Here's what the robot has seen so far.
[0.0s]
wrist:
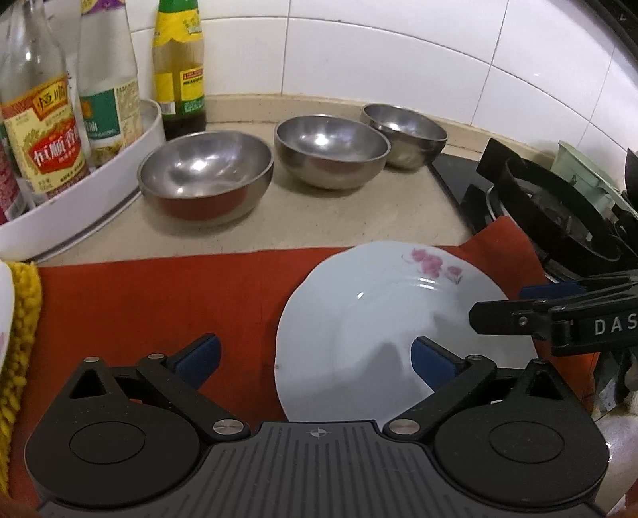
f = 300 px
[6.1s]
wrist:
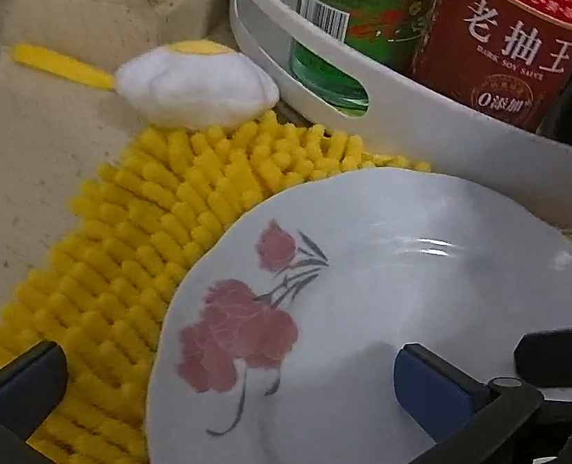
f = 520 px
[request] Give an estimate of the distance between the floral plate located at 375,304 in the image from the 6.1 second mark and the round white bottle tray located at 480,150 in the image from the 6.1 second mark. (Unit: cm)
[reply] 7.6
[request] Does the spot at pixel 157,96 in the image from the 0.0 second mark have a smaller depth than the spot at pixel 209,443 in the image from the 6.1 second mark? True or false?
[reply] false
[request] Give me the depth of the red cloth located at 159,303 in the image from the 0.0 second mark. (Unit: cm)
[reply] 18.4
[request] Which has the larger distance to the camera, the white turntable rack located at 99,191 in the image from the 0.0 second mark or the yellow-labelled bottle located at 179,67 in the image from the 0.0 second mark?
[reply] yellow-labelled bottle
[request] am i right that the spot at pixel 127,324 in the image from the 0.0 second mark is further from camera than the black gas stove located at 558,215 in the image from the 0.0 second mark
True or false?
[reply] false
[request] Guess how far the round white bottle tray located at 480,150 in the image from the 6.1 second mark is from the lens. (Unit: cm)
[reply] 19.4
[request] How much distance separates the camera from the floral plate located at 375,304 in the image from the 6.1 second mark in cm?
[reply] 17.1
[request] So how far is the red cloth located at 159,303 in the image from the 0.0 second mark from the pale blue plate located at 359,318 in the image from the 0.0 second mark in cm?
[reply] 13.3
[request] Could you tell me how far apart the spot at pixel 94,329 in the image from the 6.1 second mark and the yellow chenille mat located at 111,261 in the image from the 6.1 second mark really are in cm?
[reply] 2.7
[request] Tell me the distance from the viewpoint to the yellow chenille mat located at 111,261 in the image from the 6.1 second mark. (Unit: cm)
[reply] 16.9
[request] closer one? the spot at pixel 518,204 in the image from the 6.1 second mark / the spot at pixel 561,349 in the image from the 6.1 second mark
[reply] spot at pixel 561,349 in the image from the 6.1 second mark
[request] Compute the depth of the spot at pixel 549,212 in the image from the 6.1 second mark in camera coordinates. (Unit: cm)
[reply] 20.7
